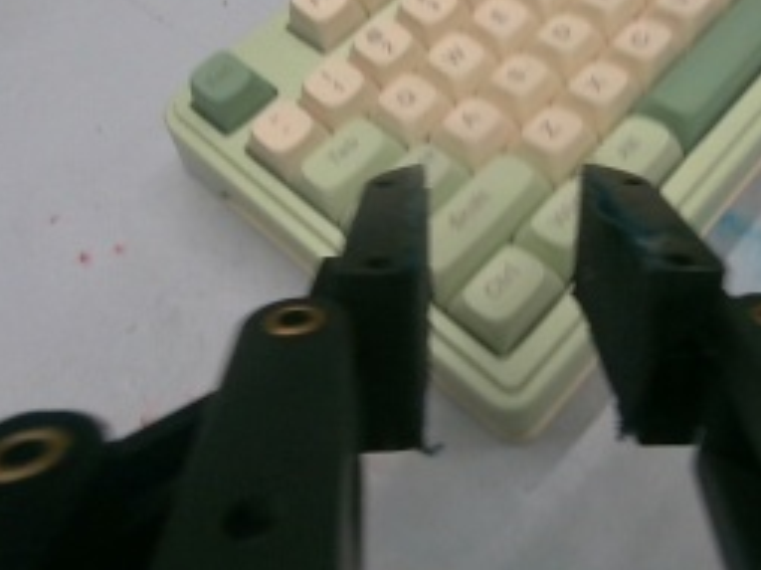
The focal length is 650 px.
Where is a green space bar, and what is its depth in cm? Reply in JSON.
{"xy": [699, 88], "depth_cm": 16.2}
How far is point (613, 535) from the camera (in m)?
0.14
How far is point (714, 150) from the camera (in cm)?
16.1
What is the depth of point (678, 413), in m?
0.09
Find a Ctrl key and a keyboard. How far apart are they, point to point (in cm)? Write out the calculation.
Ctrl key: pixel (234, 91), depth ≈ 17.8 cm
Keyboard: pixel (514, 43), depth ≈ 18.1 cm
Difference in the image plane ≈ 7.9 cm
Depth difference = 18.1 - 17.8 = 0.3 cm
Total distance = √(difference in the image plane² + depth difference²) = √(7.9² + 0.3²) = 7.9 cm
